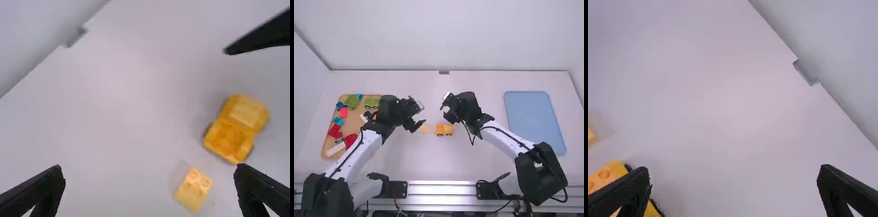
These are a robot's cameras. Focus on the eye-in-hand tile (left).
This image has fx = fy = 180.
How much length does the small studded block seen at column 194, row 190 have? A rough figure will do.
Answer:
0.05 m.
Width of the small studded block seen at column 194, row 190 please. A rough figure will do.
Answer:
0.03 m.
